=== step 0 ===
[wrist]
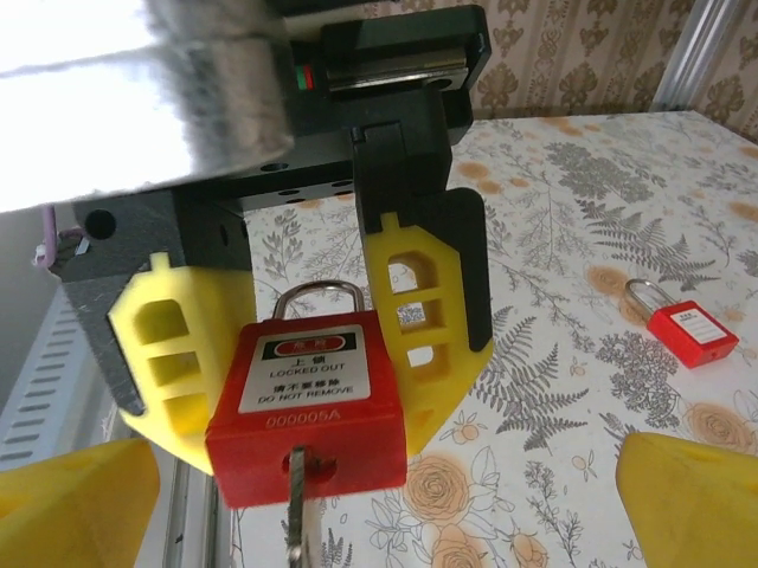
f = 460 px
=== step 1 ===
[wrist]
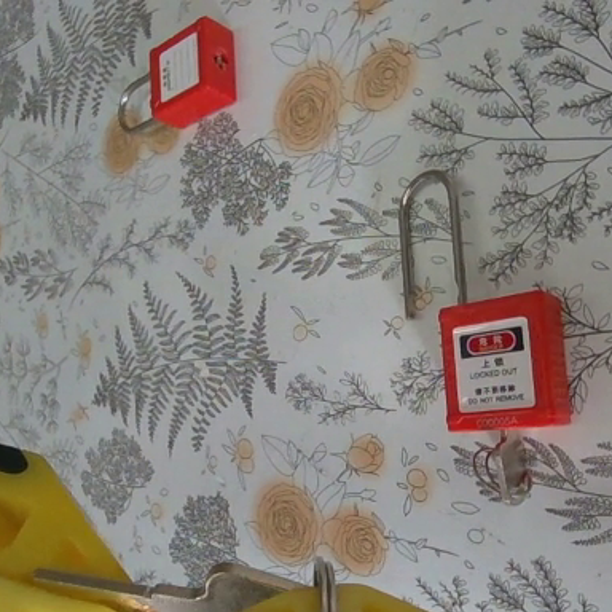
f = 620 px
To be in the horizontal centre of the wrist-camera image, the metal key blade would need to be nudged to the right.
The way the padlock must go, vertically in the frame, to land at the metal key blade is down.
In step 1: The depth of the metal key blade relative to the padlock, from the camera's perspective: closer.
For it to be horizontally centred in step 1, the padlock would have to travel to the right.
